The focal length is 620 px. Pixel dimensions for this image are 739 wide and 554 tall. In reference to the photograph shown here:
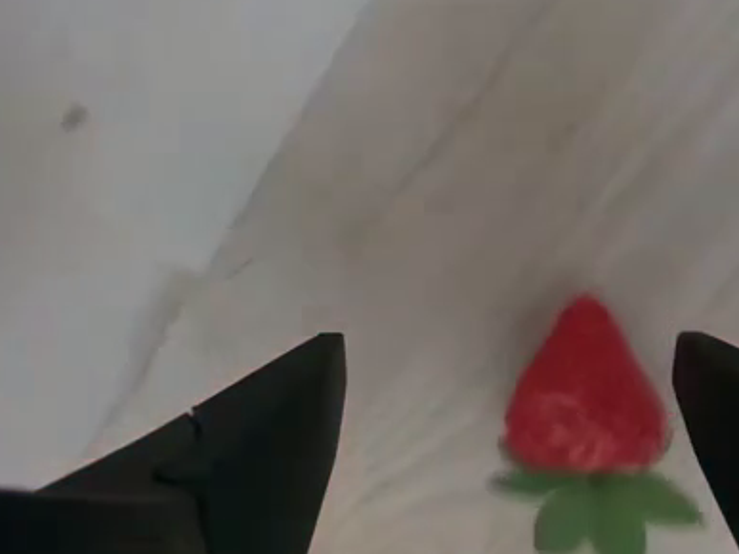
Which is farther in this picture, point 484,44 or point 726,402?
point 484,44

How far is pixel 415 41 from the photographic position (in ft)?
0.38

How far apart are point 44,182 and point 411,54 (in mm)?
82

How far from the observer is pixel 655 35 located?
10.7 cm

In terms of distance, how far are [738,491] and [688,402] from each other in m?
0.02

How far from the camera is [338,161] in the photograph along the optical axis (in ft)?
0.41

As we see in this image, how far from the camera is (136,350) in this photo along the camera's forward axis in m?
0.15

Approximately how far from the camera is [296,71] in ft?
0.40

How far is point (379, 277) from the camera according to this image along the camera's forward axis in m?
0.13

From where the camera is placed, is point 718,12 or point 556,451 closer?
point 718,12

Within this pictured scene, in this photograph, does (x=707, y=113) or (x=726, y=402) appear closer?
(x=726, y=402)

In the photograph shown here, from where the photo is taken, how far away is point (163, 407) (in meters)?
0.15

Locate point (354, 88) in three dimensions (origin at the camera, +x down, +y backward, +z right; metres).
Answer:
(-0.036, -0.120, -0.003)

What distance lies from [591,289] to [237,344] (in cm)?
7.9

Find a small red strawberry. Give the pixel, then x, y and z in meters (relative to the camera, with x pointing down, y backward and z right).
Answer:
(587, 409), at (0.027, -0.121, 0.044)

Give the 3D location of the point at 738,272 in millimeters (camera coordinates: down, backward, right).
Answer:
(-1, -119, 77)

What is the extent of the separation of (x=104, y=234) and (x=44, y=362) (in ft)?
0.12

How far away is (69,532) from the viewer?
0.05m
